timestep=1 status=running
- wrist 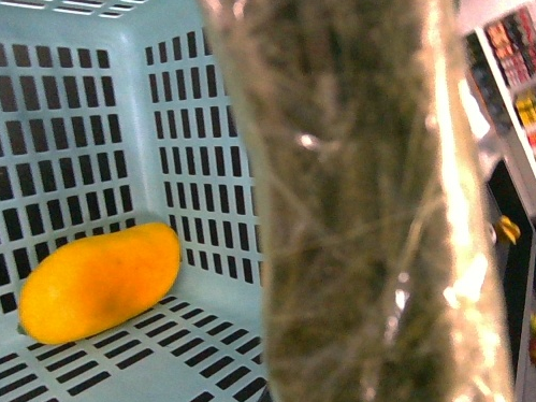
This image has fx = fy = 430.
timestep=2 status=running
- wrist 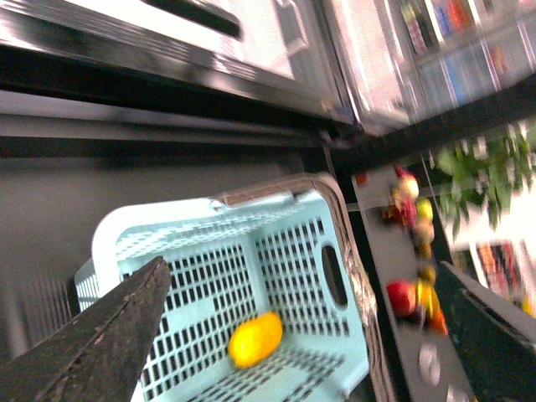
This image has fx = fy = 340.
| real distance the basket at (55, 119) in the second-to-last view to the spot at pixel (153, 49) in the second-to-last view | 8.7cm |
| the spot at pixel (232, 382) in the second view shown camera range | 49.9cm |
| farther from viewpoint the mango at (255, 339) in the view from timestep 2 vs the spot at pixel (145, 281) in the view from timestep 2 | the mango at (255, 339) in the view from timestep 2 |
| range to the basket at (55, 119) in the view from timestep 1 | 30.8cm |
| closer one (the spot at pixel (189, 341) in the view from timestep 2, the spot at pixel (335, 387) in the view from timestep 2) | the spot at pixel (335, 387) in the view from timestep 2 |
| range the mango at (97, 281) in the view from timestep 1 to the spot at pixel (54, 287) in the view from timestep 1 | 2.6cm |
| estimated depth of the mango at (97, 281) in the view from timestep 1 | 28.3cm |
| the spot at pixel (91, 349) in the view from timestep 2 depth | 6.6cm |
